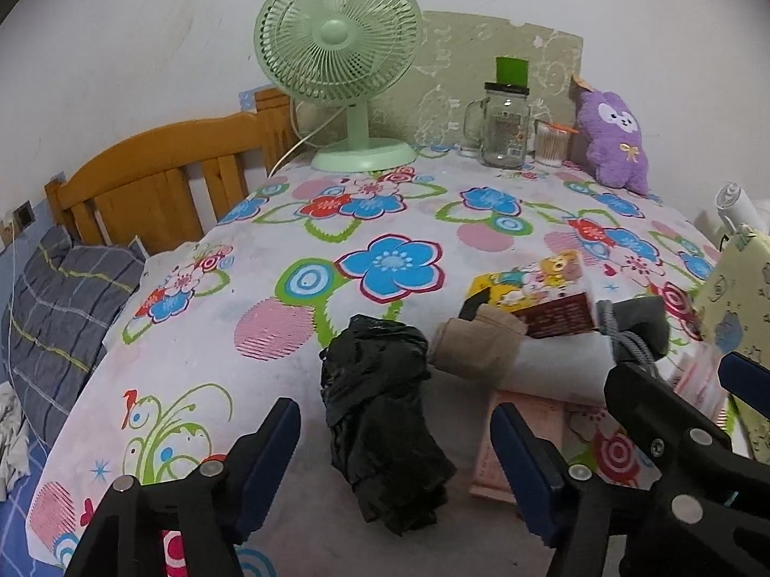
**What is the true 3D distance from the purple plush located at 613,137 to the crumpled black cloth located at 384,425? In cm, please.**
60.3 cm

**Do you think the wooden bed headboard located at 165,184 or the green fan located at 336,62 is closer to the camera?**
the green fan

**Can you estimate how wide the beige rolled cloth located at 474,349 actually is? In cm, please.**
3.8 cm

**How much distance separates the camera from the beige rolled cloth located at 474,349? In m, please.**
0.148 m

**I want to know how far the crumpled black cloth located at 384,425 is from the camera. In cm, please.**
12.0 cm

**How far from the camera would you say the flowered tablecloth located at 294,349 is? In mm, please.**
192 mm

